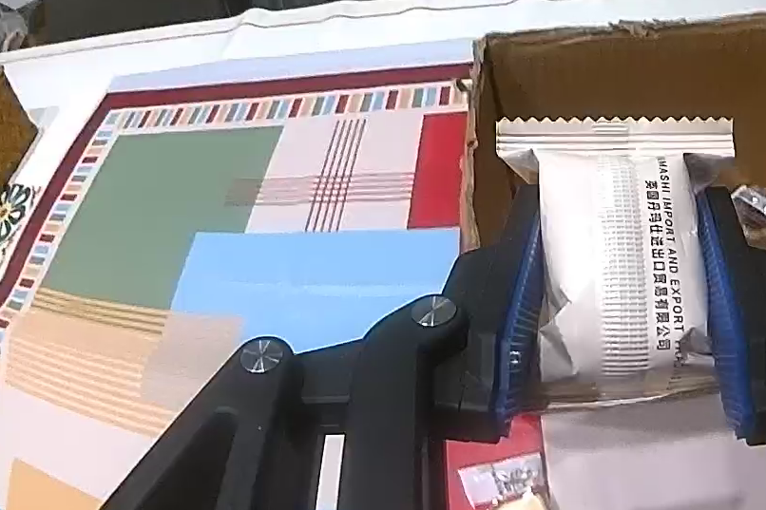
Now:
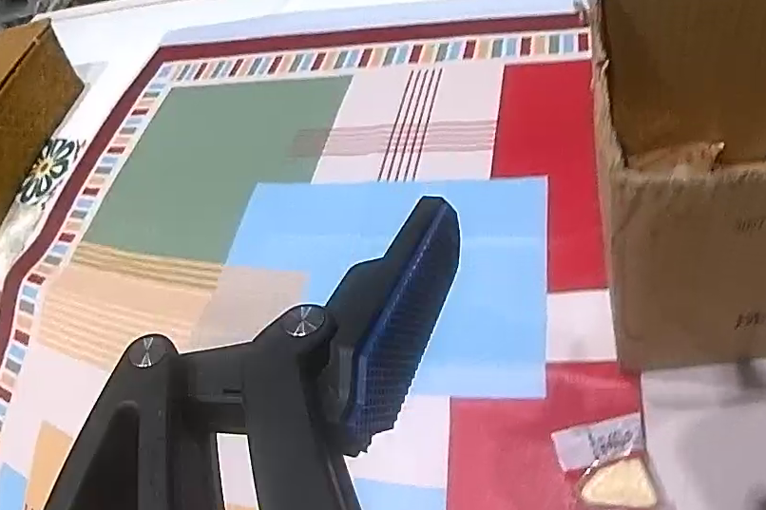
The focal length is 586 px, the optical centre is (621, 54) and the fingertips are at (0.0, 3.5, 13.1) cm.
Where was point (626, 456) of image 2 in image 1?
[527, 492]
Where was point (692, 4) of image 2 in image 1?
[578, 70]
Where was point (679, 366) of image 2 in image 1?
[578, 409]
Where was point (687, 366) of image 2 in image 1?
[586, 409]
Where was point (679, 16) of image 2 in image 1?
[567, 81]
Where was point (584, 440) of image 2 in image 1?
[488, 477]
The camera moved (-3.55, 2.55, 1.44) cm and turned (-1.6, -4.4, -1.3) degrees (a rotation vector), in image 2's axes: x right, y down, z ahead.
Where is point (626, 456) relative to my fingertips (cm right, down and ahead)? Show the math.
Same point in image 1: (527, 492)
Lens distortion: too large to triangulate
Estimated depth ≈ 22.2 cm
Right of the camera ≈ 0.2 cm
Down from the camera ≈ 18.4 cm
From the fingertips = (right, down, depth) - fingertips = (0.2, 18.4, 22.2) - (0.0, 3.5, 13.1) = (0.2, 14.9, 9.1) cm
Between the fingers? no
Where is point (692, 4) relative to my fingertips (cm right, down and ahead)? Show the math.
Same point in image 1: (578, 70)
Lens distortion: small
Without the rotation = (578, 70) rotated by (1.6, 4.4, 1.3) degrees = (623, 53)
Parallax in x = 623 - 692 = -69 px
Pixels from centre = 623 - 621 = 2 px
Depth = (focal length × move right - pixels from centre × move ahead) / parallax = (586 × (-3.55) - 2 × 1.44) / (-69) = (-2080.3 - 2.88) / (-69) = -2083.18 / (-69) = 30.2 cm
Right of the camera = (x - centre x) × depth / focal length = (692 - 621) × 30.2 / 586 = 3.7 cm
Down from the camera = (y - centre y) × depth / focal length = (4 - 54) × 30.2 / 586 = -2.6 cm
From the fingertips = (right, down, depth) - fingertips = (3.7, -2.6, 30.2) - (0.0, 3.5, 13.1) = (3.7, -6.1, 17.1) cm
Between the fingers? no
